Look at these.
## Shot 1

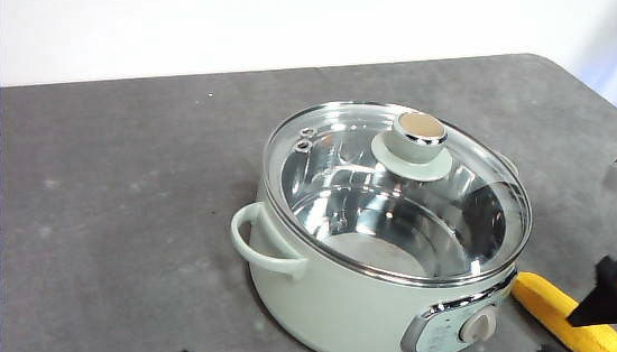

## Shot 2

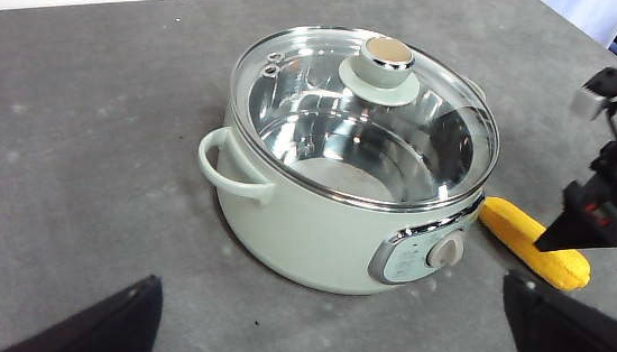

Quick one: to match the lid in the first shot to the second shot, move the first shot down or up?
Up
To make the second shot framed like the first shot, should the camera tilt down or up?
Up
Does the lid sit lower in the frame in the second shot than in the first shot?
No
